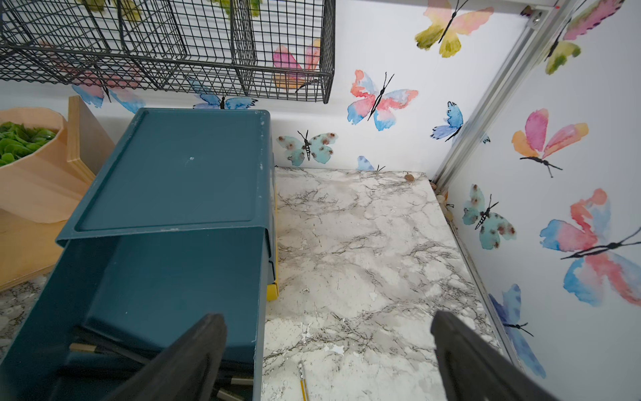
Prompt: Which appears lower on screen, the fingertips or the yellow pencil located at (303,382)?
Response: the yellow pencil located at (303,382)

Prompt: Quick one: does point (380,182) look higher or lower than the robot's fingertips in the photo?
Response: higher

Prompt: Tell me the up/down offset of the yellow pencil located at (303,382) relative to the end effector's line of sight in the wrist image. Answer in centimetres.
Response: 28.8 down

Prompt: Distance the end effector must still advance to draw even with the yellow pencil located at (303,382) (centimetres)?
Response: 12.3

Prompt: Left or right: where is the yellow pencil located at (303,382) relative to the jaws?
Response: left

